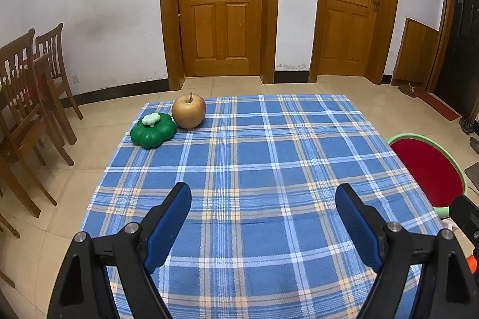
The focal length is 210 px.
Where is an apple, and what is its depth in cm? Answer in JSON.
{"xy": [188, 109], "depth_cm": 36.1}
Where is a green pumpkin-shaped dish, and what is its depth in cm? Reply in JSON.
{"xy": [147, 136], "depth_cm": 32.7}
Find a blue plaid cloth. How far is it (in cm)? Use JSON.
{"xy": [262, 262], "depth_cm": 19.3}
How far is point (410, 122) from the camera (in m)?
1.514
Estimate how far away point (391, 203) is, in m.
0.255
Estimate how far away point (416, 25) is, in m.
1.700
